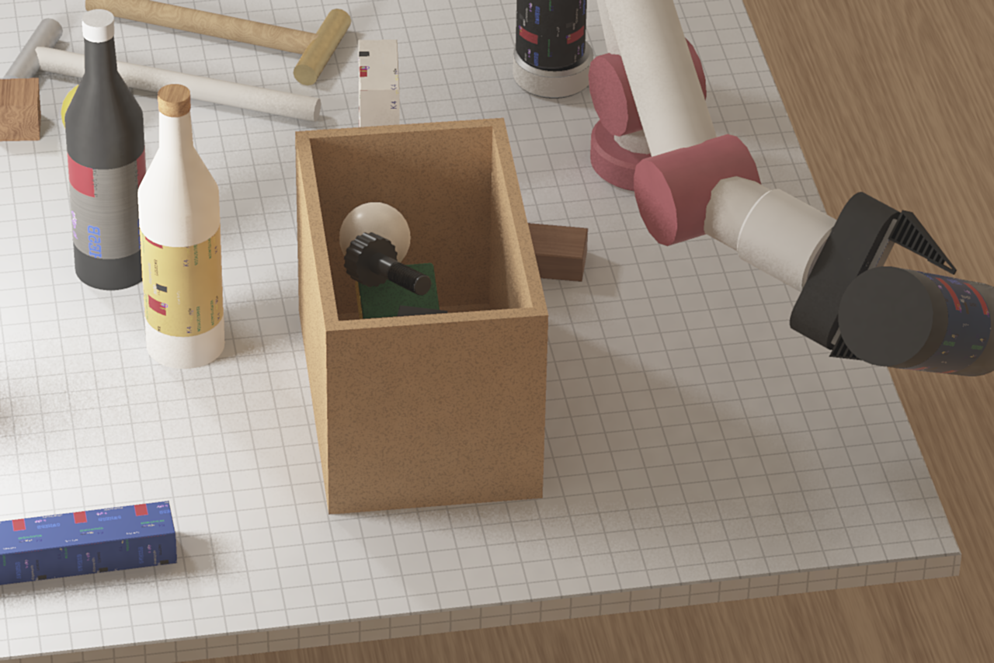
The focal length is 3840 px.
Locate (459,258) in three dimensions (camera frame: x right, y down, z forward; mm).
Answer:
(-37, -72, 3749)

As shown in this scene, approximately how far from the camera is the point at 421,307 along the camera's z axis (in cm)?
362.4

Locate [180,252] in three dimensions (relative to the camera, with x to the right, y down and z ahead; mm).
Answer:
(-298, -74, 3618)

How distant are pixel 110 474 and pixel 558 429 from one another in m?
0.43

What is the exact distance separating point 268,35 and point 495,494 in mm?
758

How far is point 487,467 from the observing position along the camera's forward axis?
3.54m

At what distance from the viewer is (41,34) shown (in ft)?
13.42

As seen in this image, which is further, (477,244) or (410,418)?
(477,244)

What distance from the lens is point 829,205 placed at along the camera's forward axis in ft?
16.31

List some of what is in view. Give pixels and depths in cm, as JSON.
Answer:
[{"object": "bolt", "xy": [381, 265], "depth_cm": 354.6}]

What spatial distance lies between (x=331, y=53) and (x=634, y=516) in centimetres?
77.9

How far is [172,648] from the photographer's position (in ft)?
11.24

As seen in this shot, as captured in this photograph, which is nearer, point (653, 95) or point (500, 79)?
point (653, 95)

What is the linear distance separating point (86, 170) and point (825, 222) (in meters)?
0.72

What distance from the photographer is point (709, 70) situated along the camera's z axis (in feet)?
13.47

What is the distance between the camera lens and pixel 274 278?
382.0 centimetres

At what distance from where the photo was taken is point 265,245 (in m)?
3.86

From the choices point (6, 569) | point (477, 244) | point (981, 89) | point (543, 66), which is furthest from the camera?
point (981, 89)
